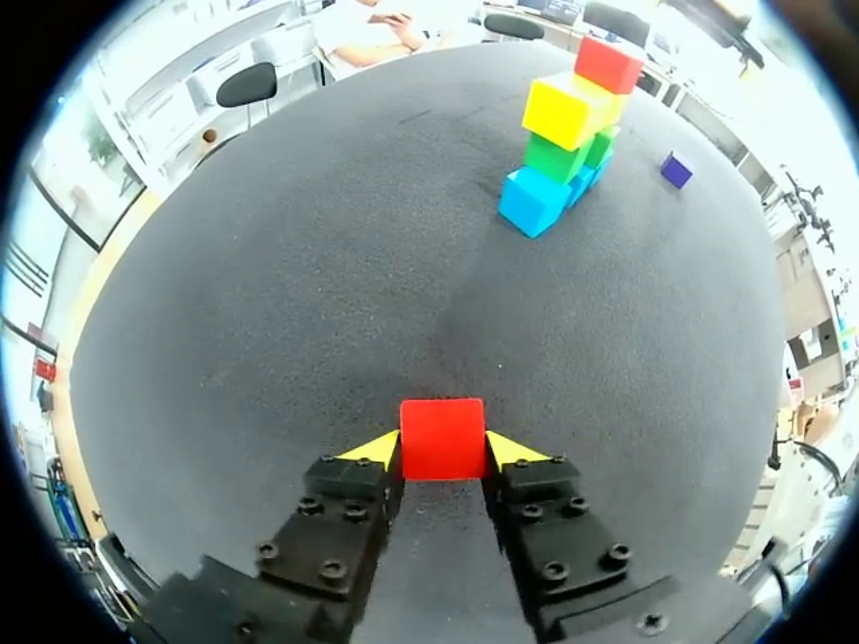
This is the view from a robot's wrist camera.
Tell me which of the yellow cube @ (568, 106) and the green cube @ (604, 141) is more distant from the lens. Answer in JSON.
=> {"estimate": "green cube"}
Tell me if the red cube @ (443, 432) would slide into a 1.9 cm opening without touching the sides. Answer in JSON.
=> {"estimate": false}
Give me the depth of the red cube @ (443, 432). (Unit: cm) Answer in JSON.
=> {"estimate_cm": 10.0}
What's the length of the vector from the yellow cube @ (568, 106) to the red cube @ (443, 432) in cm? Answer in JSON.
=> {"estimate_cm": 15.3}
